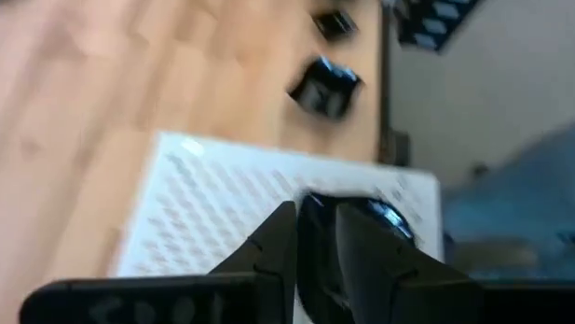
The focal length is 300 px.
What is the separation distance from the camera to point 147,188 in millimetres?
223

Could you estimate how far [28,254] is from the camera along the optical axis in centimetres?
33.6

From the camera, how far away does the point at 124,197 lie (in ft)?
1.212

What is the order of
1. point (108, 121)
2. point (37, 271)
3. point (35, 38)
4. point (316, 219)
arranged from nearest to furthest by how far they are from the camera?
1. point (316, 219)
2. point (37, 271)
3. point (108, 121)
4. point (35, 38)

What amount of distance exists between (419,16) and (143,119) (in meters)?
0.607

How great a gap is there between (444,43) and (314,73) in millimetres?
457

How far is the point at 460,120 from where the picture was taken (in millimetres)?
1465

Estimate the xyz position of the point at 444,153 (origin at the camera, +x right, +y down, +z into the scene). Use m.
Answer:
(0.734, -0.039, 1.389)

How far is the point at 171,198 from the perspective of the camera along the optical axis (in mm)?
222

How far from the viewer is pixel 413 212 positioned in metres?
0.236

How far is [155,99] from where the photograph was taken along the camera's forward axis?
1.389 feet

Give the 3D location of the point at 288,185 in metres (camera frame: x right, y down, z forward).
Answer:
(0.001, 0.018, 0.235)

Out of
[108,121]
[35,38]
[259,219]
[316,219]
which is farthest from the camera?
[35,38]

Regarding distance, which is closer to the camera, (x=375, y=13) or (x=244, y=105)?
(x=244, y=105)

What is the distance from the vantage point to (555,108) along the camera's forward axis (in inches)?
61.08

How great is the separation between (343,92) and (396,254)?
0.383 m

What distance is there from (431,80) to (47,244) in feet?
5.426

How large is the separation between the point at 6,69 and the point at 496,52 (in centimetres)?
204.8

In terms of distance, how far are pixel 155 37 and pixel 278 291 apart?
499mm

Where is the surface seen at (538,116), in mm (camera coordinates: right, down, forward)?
(1296, -236, 1523)

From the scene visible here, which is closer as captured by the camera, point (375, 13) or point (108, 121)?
point (108, 121)

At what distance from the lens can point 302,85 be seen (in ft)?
1.409

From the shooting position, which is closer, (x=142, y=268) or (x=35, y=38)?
(x=142, y=268)
